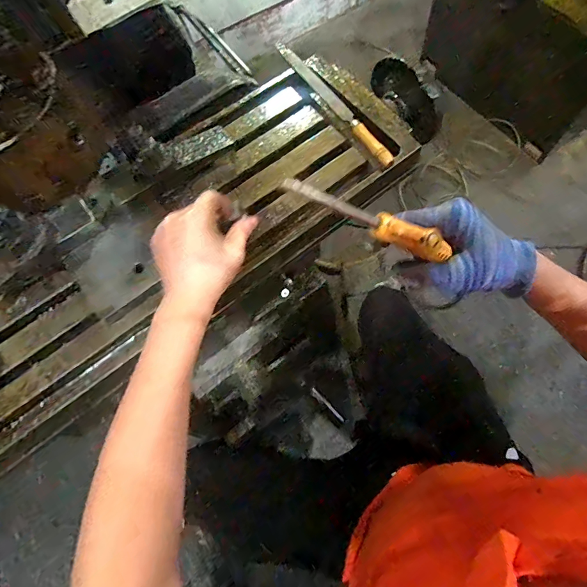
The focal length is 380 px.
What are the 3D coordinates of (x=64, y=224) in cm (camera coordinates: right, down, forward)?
(-25.9, -8.2, 46.3)

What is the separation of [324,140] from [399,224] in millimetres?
314

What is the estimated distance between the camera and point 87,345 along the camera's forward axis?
0.463 metres

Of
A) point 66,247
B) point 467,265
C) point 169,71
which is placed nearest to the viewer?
point 467,265

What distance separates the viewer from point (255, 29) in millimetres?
1638

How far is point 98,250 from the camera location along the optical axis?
0.480 metres

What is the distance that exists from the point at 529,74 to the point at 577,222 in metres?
0.655

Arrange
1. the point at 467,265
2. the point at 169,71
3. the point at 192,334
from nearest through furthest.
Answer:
1. the point at 467,265
2. the point at 192,334
3. the point at 169,71

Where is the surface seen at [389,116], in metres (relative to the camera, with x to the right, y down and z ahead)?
(0.142, -0.259, 0.520)

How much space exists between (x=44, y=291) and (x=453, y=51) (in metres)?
1.779

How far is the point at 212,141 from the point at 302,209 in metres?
0.148

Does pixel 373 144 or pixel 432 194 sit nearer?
pixel 373 144

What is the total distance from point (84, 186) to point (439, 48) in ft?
5.696

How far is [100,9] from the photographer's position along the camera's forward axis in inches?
50.14

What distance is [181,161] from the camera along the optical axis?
480 millimetres

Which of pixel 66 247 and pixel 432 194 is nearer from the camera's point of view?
pixel 66 247

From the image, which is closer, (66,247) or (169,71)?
(66,247)

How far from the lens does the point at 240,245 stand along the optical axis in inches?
14.41

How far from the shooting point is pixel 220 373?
61.5 cm

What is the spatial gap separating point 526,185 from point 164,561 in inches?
70.18

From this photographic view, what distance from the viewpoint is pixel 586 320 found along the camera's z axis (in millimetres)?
318

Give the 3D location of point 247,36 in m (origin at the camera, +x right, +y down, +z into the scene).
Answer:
(-0.200, -1.159, 1.646)

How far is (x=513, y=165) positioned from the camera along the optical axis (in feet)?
4.889
